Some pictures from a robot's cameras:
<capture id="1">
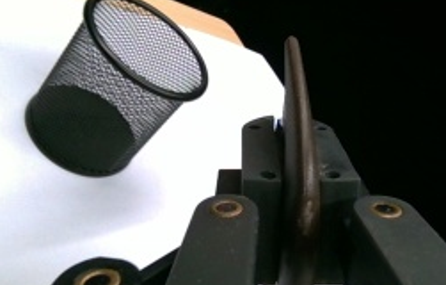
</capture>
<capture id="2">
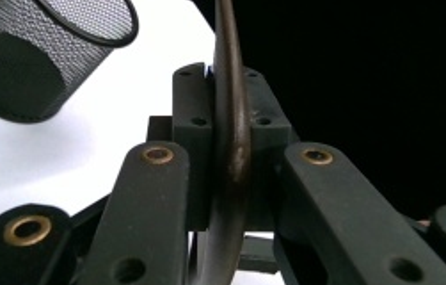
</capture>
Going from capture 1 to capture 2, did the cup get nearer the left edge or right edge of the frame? left edge
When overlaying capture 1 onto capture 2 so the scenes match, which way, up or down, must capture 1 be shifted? up
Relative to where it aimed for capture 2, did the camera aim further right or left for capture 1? left
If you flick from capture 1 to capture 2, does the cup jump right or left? left
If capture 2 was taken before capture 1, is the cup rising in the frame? no
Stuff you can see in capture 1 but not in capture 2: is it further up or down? up
